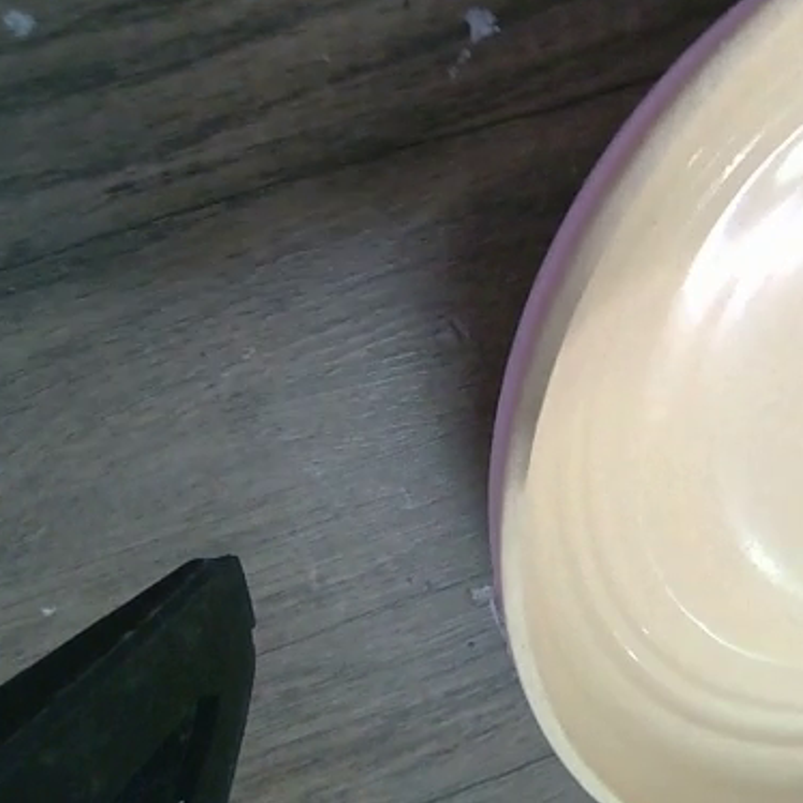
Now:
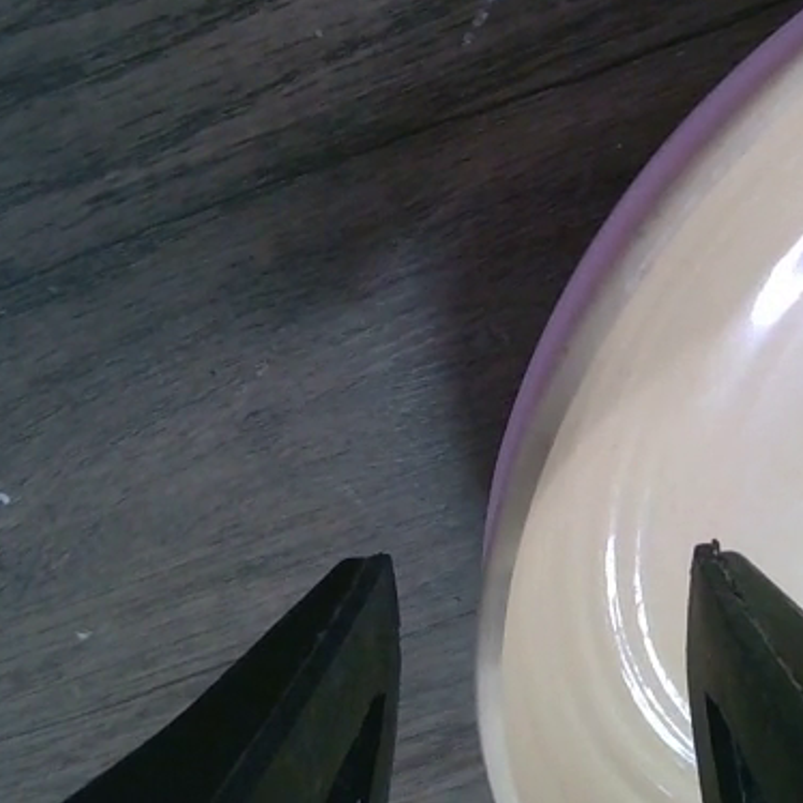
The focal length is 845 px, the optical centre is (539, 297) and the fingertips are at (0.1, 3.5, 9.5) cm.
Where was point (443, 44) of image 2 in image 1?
[431, 75]
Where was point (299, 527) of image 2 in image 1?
[269, 505]
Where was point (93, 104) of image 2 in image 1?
[122, 104]
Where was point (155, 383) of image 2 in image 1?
[148, 362]
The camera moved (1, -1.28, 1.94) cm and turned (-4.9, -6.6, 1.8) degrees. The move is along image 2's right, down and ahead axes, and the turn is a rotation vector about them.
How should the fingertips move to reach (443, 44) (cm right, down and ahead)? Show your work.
Match in image 1: (431, 75)
Lens distortion: small
Without the rotation = (431, 75) rotated by (4.9, 6.6, -1.8) degrees = (519, 0)
Disparity in x = 519 - 443 = 76 px
Pixels from centre = 519 - 539 = -20 px
Depth = (focal length * move right - pixels from centre * move ahead) / disparity = (845 * 1 - (-20) * 1.94) / 76 = (845 - (-38.8)) / 76 = 883.8 / 76 = 11.6 cm
Right of the camera = (x - centre x) * depth / focal length = (443 - 539) * 11.6 / 845 = -1.3 cm
Down from the camera = (y - centre y) * depth / focal length = (44 - 297) * 11.6 / 845 = -3.5 cm
From the fingertips = (right, down, depth) - fingertips = (-1.3, -3.5, 11.6) - (0.1, 3.5, 9.5) = (-1.4, -7.0, 2.1) cm
Between the fingers? no
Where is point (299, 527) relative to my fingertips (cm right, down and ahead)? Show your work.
Match in image 1: (269, 505)
Lens distortion: small
Without the rotation = (269, 505) rotated by (4.9, 6.6, -1.8) degrees = (382, 431)
Disparity in y = 431 - 527 = -96 px
Pixels from centre = 431 - 297 = 134 px
Depth = (focal length * move down - pixels from centre * move ahead) / disparity = (845 * (-1.28) - 134 * 1.94) / (-96) = (-1081.6 - 259.96) / (-96) = -1341.56 / (-96) = 14.0 cm
Right of the camera = (x - centre x) * depth / focal length = (299 - 539) * 14.0 / 845 = -4.0 cm
Down from the camera = (y - centre y) * depth / focal length = (527 - 297) * 14.0 / 845 = 3.8 cm
From the fingertips = (right, down, depth) - fingertips = (-4.0, 3.8, 14.0) - (0.1, 3.5, 9.5) = (-4.1, 0.3, 4.5) cm
Between the fingers? no
